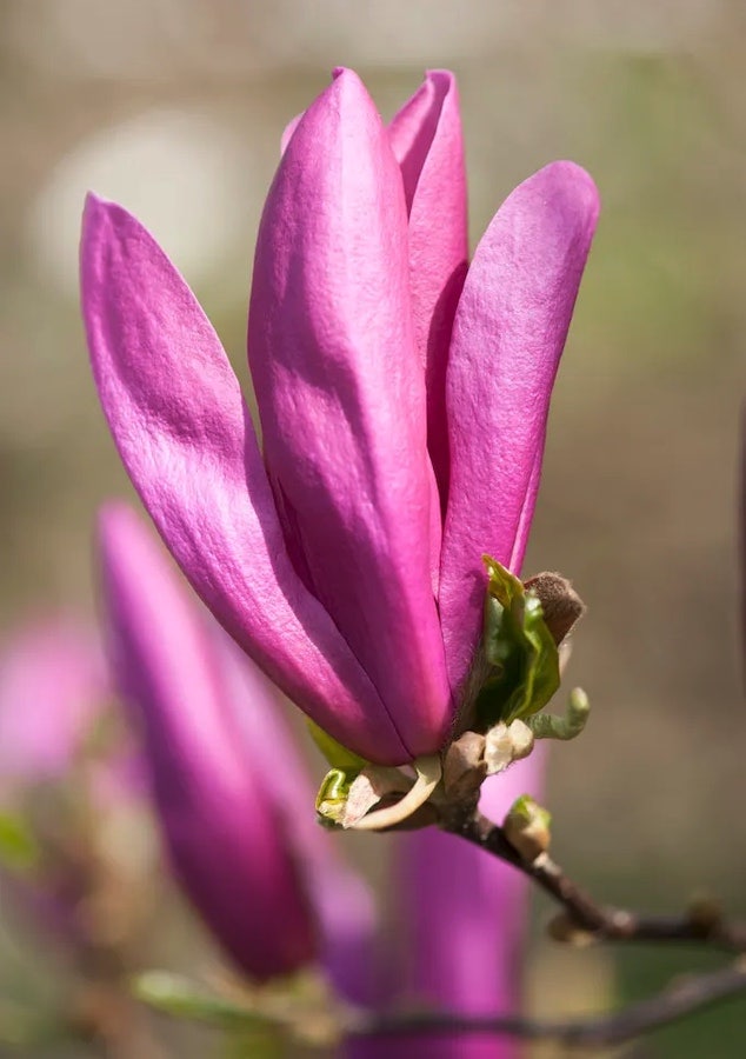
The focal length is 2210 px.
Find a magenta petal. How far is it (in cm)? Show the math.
Position in the image: (352, 401)
Edges: (314, 105), (413, 754)
Apparent size = √((413 - 314)² + (754 - 105)²) = 657 px
Actual size ≈ 8.8 cm
Depth = focal length · actual size / apparent size = 2210 · 8.8 / 657 = 29.6 cm
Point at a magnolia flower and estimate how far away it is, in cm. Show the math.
Position in the image: (350, 410)
Edges: (326, 730), (359, 80)
Apparent size = √((359 - 326)² + (730 - 80)²) = 651 px
Actual size ≈ 8.9 cm
Depth = focal length · actual size / apparent size = 2210 · 8.9 / 651 = 30.2 cm
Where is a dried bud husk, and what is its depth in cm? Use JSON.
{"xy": [557, 603], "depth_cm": 30.7}
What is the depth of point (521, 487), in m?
0.307
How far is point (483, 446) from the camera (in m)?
0.304
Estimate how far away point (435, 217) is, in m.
0.309
